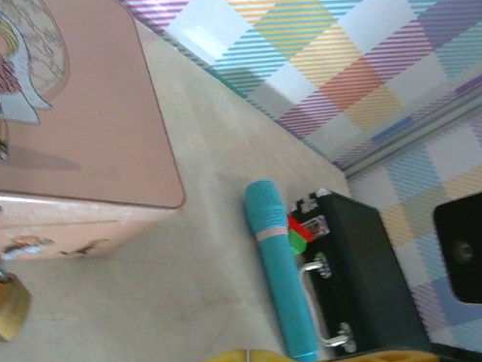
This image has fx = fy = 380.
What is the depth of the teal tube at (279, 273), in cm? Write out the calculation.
Physical span ≈ 3.7 cm
Endpoints: (266, 277), (298, 269)
Span in pixels = sqrt((298 - 266)^2 + (277 - 269)^2) = 33 px
Depth = focal length * physical span / span in pixels = 380 * 3.7 / 33 = 42.6 cm
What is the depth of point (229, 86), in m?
0.608
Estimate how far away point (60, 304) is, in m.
0.246
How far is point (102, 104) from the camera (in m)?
0.226
